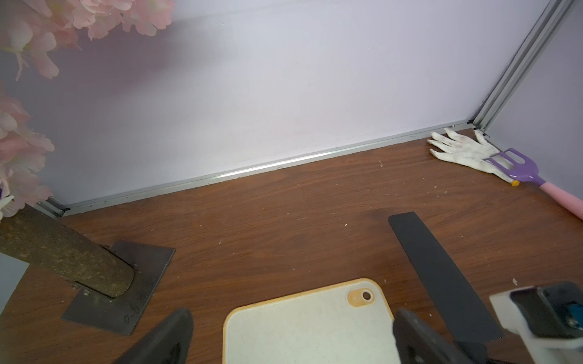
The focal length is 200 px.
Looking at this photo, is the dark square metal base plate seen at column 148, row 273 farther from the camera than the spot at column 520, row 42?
no

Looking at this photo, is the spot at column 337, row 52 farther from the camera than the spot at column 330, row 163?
no

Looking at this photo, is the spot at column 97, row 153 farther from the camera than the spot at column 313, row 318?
yes

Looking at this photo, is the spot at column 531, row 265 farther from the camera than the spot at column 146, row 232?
no

